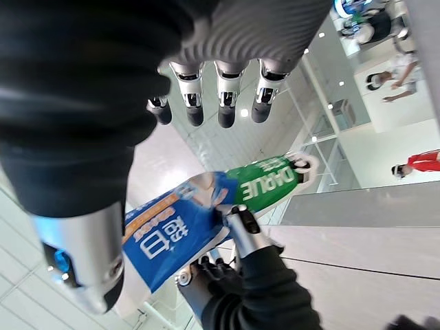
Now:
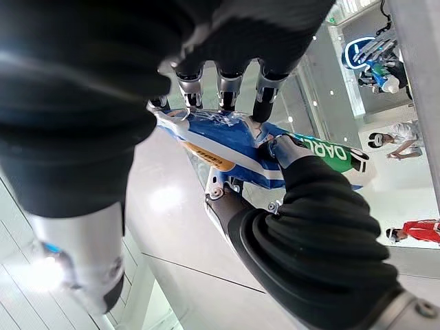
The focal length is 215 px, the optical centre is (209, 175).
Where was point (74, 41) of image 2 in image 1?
on the gripper
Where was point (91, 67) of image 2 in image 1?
on the gripper
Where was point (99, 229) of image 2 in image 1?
on the gripper
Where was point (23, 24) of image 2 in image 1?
on the gripper
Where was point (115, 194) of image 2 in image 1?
on the gripper
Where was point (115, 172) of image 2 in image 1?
on the gripper
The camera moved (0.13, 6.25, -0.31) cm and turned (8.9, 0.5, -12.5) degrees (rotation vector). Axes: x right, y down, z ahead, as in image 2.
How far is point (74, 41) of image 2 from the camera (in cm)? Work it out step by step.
Same point in image 1: it moves with the camera, so can't triangulate
Depth ≈ 4.3 cm
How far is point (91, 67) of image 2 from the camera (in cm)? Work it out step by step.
Same point in image 1: it moves with the camera, so can't triangulate
Depth ≈ 4.6 cm
